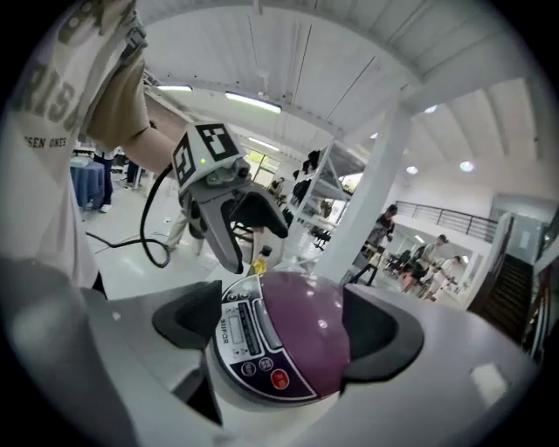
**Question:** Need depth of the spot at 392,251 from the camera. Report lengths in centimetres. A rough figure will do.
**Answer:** around 433 centimetres

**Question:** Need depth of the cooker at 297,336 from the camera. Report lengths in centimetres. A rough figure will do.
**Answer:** around 14 centimetres

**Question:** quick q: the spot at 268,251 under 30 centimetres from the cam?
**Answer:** no

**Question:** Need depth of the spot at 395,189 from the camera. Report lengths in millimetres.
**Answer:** around 4656 millimetres

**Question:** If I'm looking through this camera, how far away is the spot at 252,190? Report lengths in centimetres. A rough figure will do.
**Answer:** around 20 centimetres

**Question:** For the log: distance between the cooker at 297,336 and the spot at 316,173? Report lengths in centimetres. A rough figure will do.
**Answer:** around 129 centimetres

